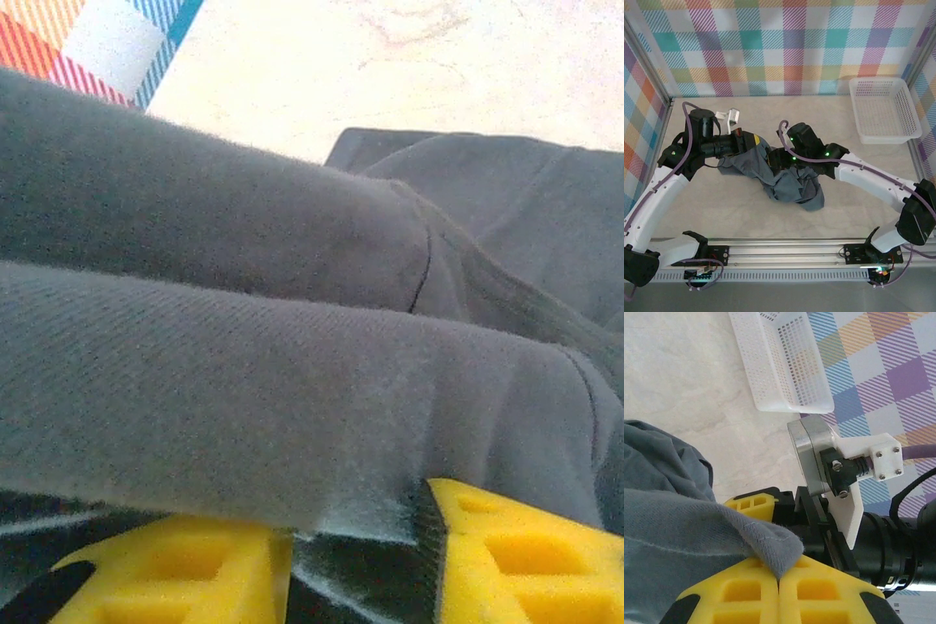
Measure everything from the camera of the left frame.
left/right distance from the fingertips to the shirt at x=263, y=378 Left: 1.3 cm
